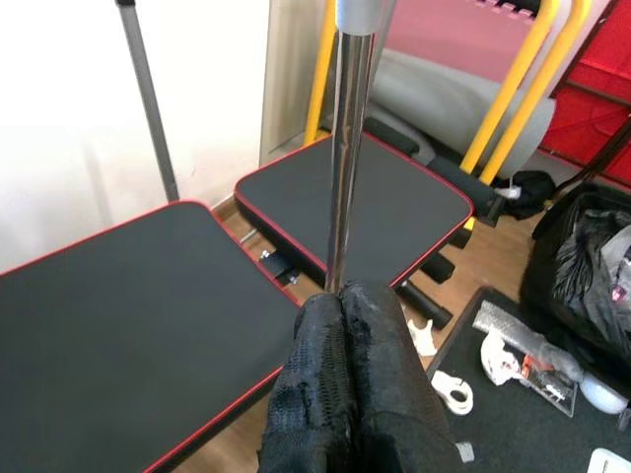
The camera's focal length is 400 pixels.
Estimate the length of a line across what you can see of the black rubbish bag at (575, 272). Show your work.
Actual span ≈ 44.7 cm
Opposite edges: (575, 188), (575, 358)
Span in the image = 358 - 188 = 170 px
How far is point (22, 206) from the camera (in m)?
0.598
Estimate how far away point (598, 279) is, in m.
0.856
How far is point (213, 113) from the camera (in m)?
0.909
